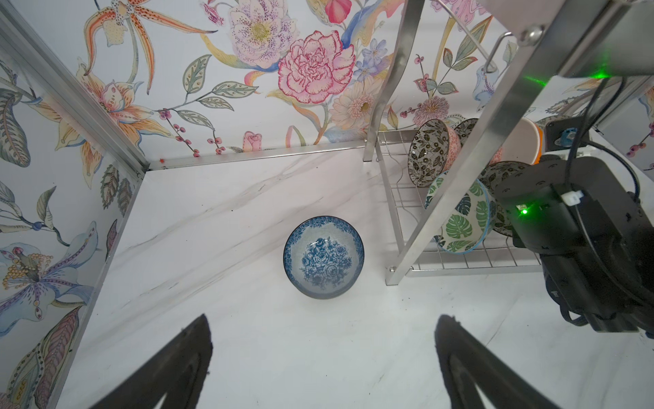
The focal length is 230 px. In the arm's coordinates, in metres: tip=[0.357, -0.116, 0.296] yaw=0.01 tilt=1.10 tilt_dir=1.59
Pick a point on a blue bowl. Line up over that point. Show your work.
Blue bowl: at (323, 256)
Going straight down, the gripper lands at: (325, 362)
Offset right in the image ≈ -0.004 m
Offset up in the image ≈ 0.135 m
Image right, in the arm's axes = (cos(yaw), sin(yaw)) = (cos(0.01), sin(0.01)) = (1.000, 0.010)
Image up, in the arm's axes = (-sin(yaw), cos(yaw)) = (-0.010, 1.000)
Move = offset right * image right + offset up * image up = -0.004 * (1.000, 0.010) + 0.135 * (-0.010, 1.000) = (-0.005, 0.135) m
New position = tip + move = (0.357, -0.116) + (-0.005, 0.135) = (0.352, 0.019) m
Length of the move = sqrt((-0.005)^2 + 0.135^2) = 0.135 m
Already lined up (within 0.02 m)? 0.135 >= 0.02, so no
